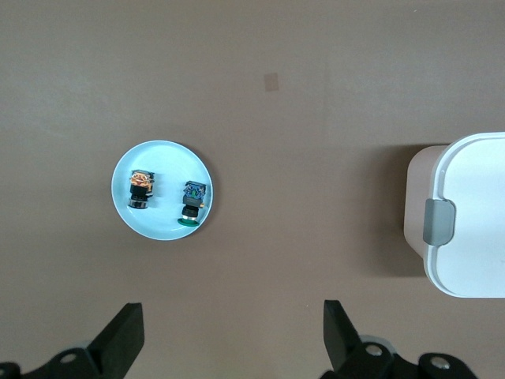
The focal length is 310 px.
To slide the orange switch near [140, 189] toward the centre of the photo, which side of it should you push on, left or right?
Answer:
left
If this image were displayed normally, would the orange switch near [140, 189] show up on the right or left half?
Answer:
left
